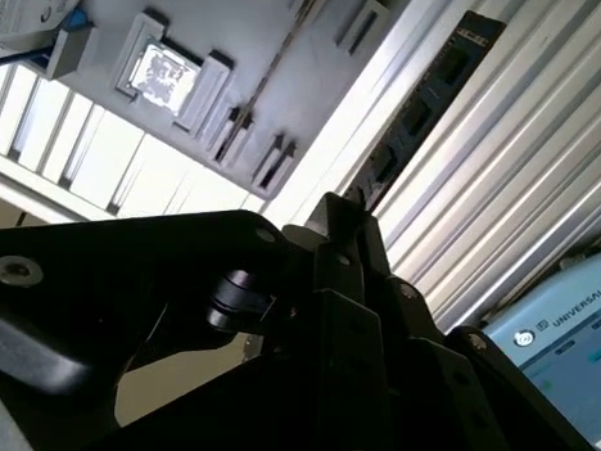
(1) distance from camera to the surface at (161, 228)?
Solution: 97 mm
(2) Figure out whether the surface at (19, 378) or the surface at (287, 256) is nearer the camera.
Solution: the surface at (19, 378)
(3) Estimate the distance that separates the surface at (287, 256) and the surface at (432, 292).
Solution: 341 mm
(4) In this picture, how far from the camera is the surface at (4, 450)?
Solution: 67 mm
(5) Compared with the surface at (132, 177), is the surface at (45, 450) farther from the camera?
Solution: no
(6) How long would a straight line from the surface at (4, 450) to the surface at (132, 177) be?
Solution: 340 mm
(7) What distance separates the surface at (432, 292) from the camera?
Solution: 428 mm
